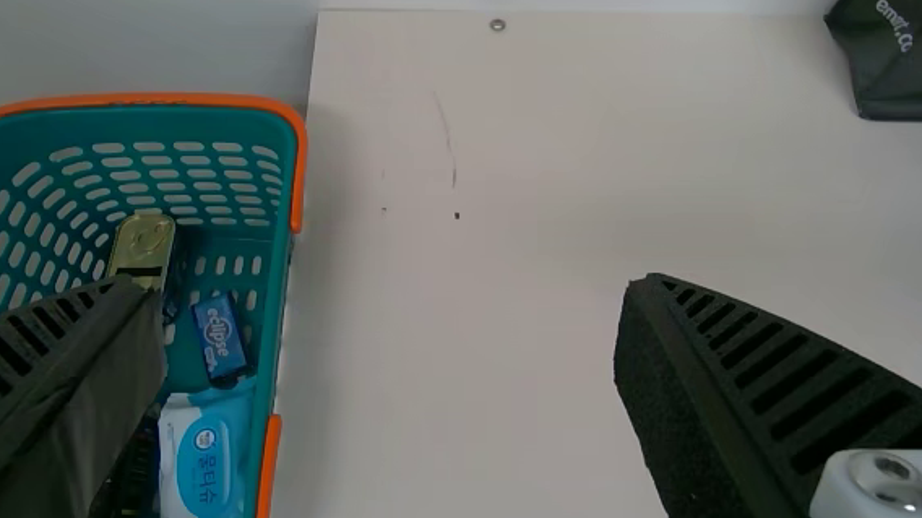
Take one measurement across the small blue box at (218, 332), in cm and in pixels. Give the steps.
Actual span ~ 8.1 cm
Opposite edges: (210, 300), (231, 383)
Span in pixels = sqrt((231 - 210)**2 + (383 - 300)**2) = 86 px
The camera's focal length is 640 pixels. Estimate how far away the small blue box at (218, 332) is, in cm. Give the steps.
Distance from the camera = focal length * actual span / span in pixels = 640 * 8.1 / 86 = 60.3 cm
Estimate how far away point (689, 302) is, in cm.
10.2
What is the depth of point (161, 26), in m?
0.605
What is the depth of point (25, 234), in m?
0.513
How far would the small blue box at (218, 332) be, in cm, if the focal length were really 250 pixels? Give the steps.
Distance from the camera = focal length * actual span / span in pixels = 250 * 8.1 / 86 = 23.5 cm
